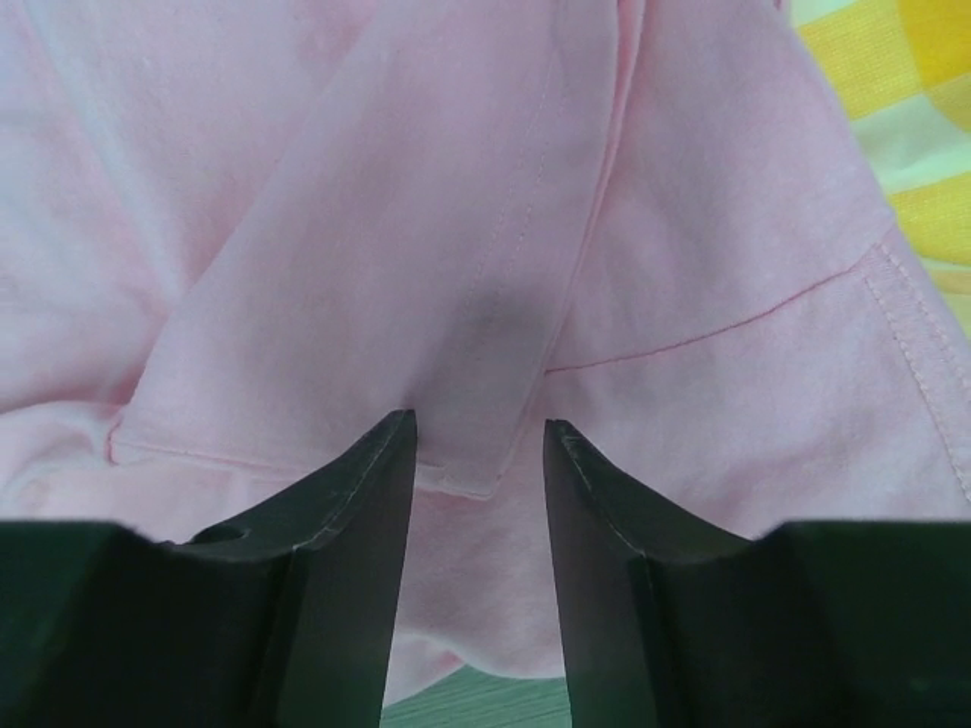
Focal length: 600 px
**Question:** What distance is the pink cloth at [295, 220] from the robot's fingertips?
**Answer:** Distance from the claw tips to the pink cloth at [295, 220] is estimated at 2.7 in.

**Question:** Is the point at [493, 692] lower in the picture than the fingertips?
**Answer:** Yes.

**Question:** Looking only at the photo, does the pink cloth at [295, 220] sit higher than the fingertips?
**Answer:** Yes.

